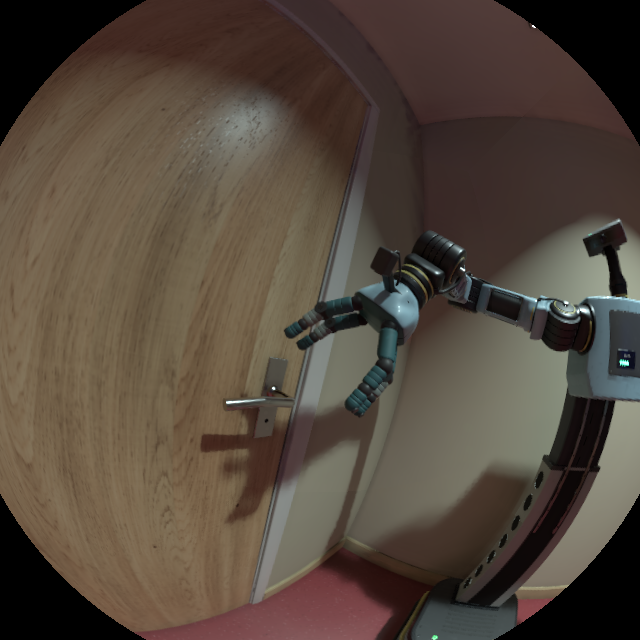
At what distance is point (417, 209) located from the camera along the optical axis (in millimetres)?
913

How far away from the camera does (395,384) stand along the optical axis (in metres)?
0.838

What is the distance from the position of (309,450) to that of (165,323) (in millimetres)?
416

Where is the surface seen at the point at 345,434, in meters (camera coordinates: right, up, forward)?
(0.074, -0.331, 0.573)

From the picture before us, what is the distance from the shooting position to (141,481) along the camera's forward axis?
0.578 feet

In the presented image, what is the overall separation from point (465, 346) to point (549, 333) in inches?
19.40

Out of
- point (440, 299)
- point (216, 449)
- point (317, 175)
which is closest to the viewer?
point (216, 449)

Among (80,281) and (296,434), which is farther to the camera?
(296,434)

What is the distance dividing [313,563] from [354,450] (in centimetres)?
70.5

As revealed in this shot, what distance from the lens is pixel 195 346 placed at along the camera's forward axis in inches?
10.00

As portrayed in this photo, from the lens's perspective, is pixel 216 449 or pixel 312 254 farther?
pixel 312 254

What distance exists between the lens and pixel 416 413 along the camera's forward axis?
2.696 ft

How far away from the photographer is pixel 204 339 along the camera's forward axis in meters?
0.263

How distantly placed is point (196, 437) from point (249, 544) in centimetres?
39.3

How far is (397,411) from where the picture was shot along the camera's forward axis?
34.52 inches

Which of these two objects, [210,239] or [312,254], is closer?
[210,239]

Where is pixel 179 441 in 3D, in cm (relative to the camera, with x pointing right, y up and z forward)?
(-19.9, -17.2, 23.3)

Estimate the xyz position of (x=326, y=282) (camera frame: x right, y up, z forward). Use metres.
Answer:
(0.013, 0.075, 0.437)

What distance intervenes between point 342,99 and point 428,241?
579 millimetres

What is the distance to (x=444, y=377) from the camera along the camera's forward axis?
790mm

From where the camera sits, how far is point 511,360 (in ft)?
2.042

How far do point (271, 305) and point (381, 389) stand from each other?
0.211 meters

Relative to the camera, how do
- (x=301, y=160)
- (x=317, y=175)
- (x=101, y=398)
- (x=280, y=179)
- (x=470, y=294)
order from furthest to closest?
(x=470, y=294), (x=317, y=175), (x=301, y=160), (x=280, y=179), (x=101, y=398)
